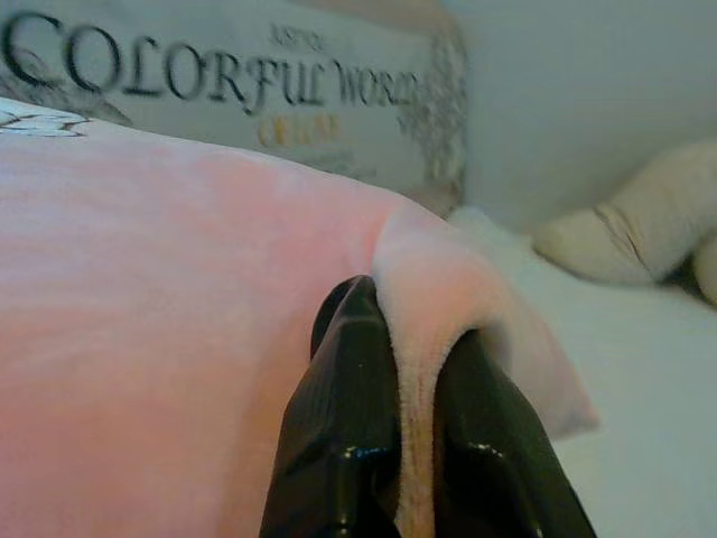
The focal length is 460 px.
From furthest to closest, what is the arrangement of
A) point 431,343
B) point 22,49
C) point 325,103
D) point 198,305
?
point 325,103 → point 22,49 → point 198,305 → point 431,343

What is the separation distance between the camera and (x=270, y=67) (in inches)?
24.13

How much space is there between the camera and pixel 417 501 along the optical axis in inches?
2.40

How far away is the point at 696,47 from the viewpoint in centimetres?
83.5

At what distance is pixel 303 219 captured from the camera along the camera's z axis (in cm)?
13.9

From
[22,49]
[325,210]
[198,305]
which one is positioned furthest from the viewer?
[22,49]

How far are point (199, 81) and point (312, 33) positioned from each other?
8.79 inches

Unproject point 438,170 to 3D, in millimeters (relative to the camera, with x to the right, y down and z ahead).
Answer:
(194, -223, 1070)

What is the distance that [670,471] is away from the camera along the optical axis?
0.434m

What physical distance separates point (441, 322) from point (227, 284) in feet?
0.220

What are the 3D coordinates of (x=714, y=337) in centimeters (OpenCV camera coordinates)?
(57.5, 11.4, 73.0)

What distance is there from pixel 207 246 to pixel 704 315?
36.82 inches

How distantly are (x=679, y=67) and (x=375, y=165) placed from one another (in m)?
0.603

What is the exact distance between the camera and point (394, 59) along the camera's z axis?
0.860 metres

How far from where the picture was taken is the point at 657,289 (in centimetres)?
86.4

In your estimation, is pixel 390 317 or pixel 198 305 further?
pixel 198 305

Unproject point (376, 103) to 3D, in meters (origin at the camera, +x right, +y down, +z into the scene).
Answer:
(0.039, -0.297, 0.834)

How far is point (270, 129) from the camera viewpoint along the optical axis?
0.630m

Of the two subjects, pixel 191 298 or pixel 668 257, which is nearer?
pixel 191 298

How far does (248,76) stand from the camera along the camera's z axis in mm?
586

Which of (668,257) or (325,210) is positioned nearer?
(325,210)

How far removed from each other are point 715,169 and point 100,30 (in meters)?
0.949

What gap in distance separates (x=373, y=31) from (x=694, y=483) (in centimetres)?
77.3
